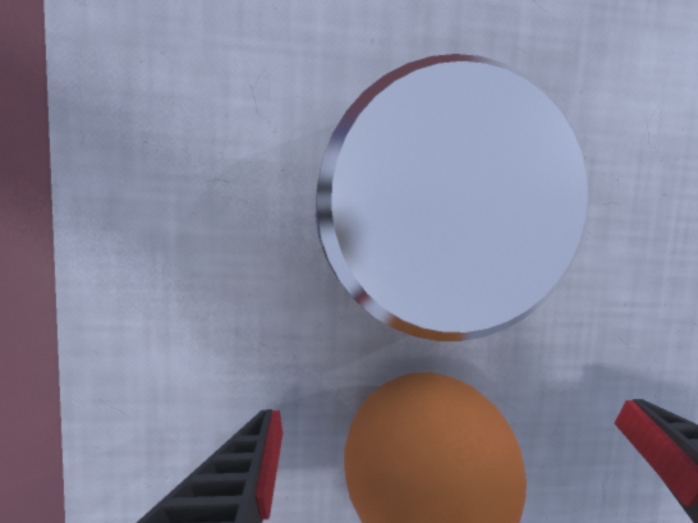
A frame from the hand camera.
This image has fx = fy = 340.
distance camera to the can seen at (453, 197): 100 mm
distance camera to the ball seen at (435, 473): 85 mm
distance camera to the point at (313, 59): 127 mm
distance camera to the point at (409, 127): 97 mm
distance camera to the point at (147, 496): 129 mm
